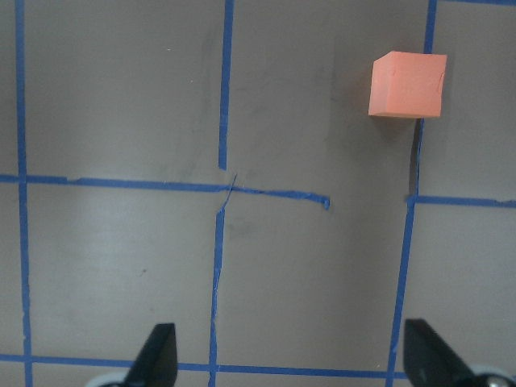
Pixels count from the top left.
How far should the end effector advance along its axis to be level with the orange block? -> approx. 24.7 cm
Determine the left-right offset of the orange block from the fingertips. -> right 14.0 cm
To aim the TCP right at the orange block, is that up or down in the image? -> up
